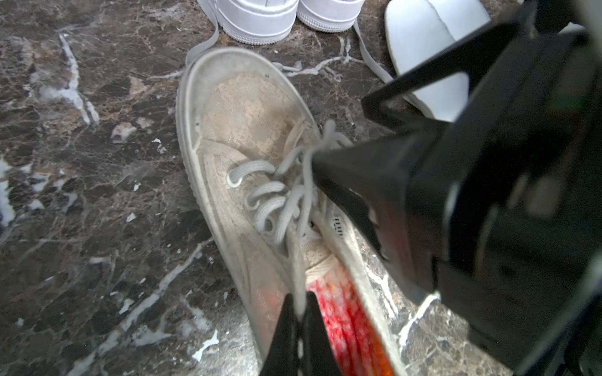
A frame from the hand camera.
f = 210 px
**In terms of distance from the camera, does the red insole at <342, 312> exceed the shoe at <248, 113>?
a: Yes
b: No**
b

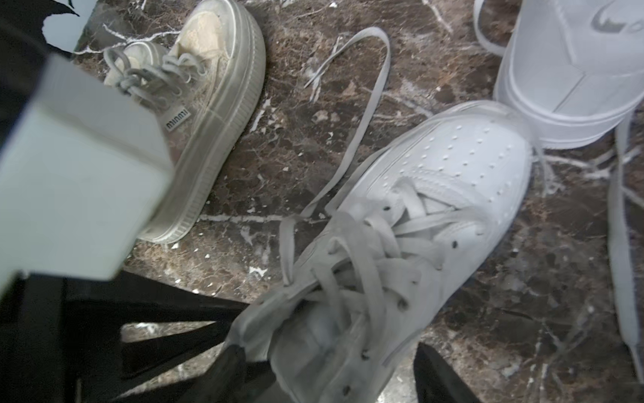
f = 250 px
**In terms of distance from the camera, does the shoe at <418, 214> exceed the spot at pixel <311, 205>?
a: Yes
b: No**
b

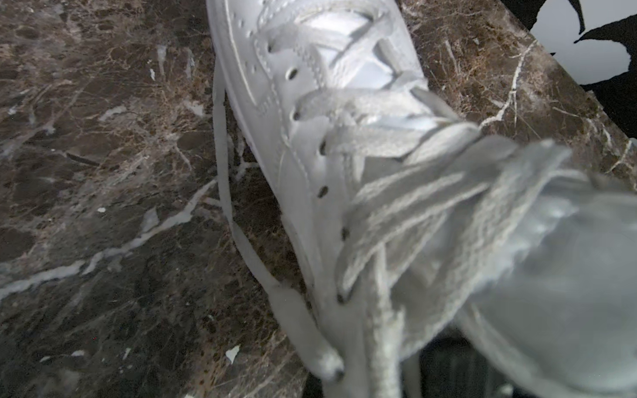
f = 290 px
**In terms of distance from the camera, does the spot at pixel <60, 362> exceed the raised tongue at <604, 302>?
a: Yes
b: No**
a

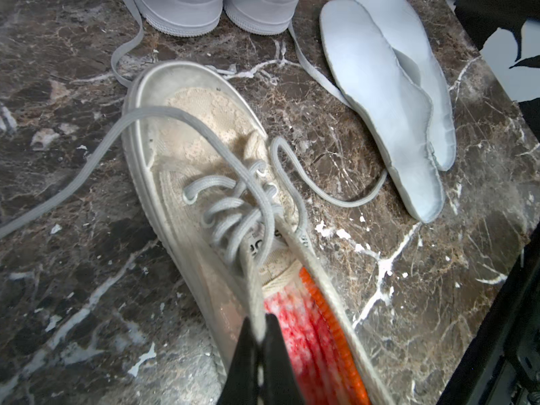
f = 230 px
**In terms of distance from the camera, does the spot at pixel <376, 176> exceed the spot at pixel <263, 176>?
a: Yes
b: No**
a

